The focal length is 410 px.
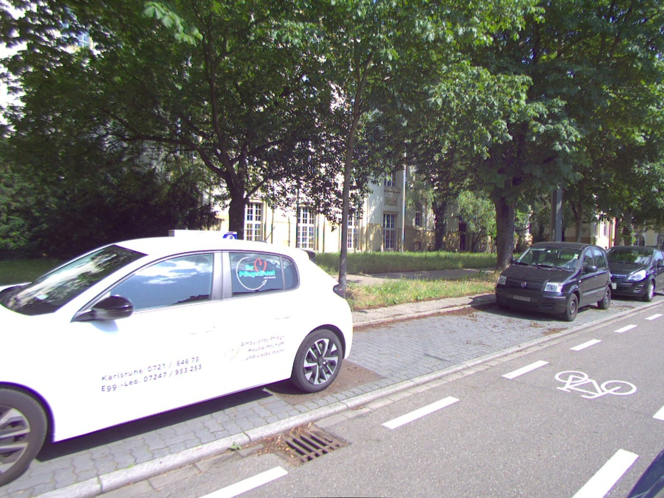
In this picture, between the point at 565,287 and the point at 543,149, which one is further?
the point at 543,149

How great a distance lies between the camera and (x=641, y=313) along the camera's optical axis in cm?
905

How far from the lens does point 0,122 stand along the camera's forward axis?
1075 centimetres

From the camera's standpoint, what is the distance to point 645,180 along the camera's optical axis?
15497 mm

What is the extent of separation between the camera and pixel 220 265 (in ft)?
11.6

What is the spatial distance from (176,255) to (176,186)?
54.0 ft

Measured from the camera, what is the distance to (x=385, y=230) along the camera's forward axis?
3521 centimetres

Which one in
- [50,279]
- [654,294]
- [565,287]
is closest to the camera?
[50,279]

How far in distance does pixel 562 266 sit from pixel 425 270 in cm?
853

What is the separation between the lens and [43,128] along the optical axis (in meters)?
10.1

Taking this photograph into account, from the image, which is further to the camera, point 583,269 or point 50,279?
point 583,269

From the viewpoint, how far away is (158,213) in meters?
18.4

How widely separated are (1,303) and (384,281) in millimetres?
9583

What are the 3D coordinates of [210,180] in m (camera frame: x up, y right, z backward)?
(3.09, -5.67, -19.45)

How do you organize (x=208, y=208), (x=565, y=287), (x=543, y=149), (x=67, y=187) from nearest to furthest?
1. (x=565, y=287)
2. (x=543, y=149)
3. (x=67, y=187)
4. (x=208, y=208)

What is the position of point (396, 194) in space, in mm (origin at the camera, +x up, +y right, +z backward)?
(4523, 5588, -35483)

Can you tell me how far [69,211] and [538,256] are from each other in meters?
16.5

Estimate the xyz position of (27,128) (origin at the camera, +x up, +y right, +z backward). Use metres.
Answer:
(2.74, -7.21, -10.03)

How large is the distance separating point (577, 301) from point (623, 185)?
15.2 meters

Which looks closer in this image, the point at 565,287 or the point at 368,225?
the point at 565,287

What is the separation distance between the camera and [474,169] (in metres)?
16.9

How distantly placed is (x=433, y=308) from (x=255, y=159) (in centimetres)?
1054

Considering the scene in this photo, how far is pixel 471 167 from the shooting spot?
16.7m
